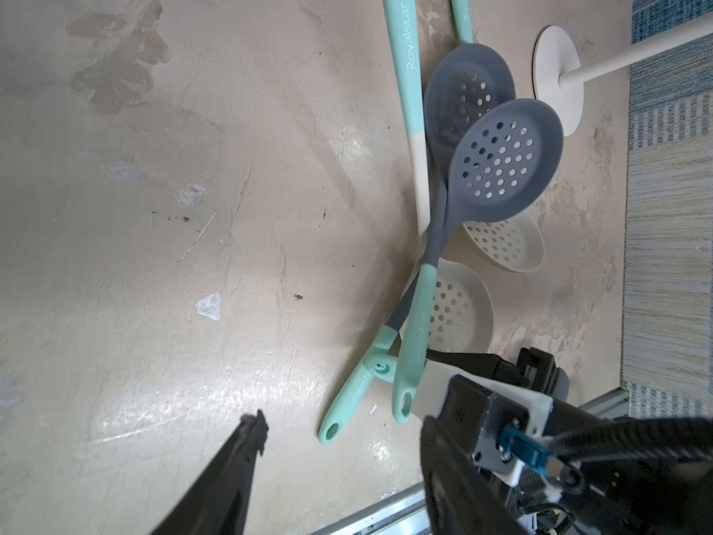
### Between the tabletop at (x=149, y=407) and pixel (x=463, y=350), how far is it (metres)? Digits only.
0.250

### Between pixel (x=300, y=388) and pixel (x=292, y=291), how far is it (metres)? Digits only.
0.071

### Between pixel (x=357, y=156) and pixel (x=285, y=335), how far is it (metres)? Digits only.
0.151

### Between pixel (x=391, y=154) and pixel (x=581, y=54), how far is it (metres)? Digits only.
0.455

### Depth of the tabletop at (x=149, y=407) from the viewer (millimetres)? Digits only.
178

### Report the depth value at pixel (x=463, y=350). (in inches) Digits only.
11.3

